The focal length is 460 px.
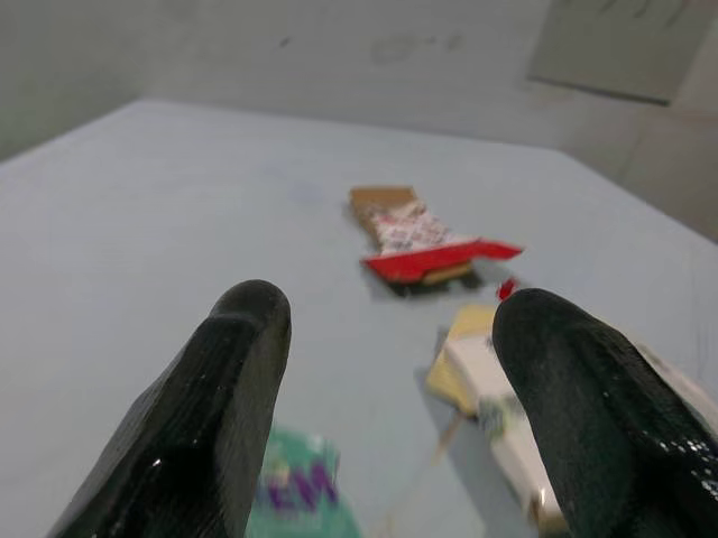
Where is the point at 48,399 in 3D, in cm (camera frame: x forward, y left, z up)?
(20.5, 14.3, -6.0)

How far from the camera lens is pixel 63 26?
2.736 feet

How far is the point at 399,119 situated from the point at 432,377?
737 millimetres

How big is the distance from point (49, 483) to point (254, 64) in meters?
0.82

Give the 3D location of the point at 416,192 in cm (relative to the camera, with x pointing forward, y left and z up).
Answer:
(54.4, -6.4, 9.0)

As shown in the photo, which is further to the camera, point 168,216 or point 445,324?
point 168,216

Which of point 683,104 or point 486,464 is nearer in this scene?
point 486,464

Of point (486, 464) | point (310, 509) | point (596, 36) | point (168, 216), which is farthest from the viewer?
point (596, 36)

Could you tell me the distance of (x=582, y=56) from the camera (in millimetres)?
869

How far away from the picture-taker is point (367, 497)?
0.617 feet

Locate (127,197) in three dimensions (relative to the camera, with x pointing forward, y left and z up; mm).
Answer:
(411, 215, 63)

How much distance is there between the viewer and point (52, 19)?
32.72 inches

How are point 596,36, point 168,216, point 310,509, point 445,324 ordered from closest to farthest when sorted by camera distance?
point 310,509, point 445,324, point 168,216, point 596,36

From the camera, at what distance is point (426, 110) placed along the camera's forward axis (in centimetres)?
89.7

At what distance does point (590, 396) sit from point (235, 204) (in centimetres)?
40.1

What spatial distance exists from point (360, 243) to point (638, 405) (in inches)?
13.23

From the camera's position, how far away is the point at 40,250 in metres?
0.31

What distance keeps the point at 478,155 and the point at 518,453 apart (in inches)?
27.41

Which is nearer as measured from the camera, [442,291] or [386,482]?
[386,482]

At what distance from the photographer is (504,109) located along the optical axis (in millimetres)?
905

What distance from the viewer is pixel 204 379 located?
0.211ft

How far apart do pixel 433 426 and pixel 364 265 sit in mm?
160

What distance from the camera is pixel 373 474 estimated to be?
7.80 inches
